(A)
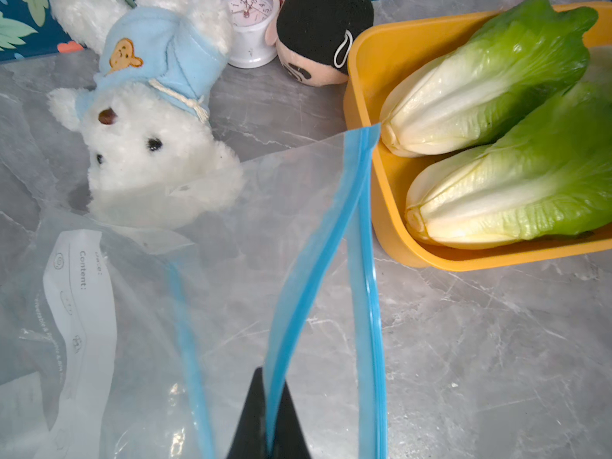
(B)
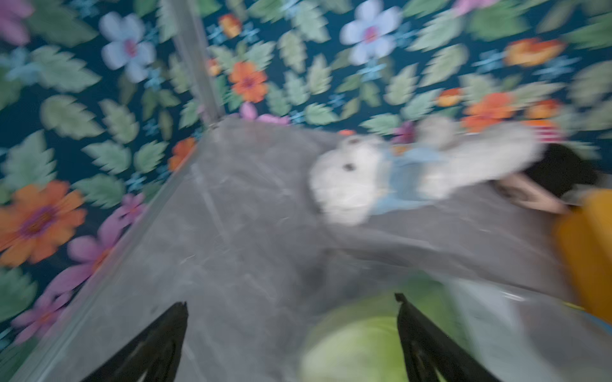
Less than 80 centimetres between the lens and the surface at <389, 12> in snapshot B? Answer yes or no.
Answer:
Yes
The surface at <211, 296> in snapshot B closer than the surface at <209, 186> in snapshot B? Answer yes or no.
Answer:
Yes
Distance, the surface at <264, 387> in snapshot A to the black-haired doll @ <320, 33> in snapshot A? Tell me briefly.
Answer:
Roughly 30.5 centimetres.
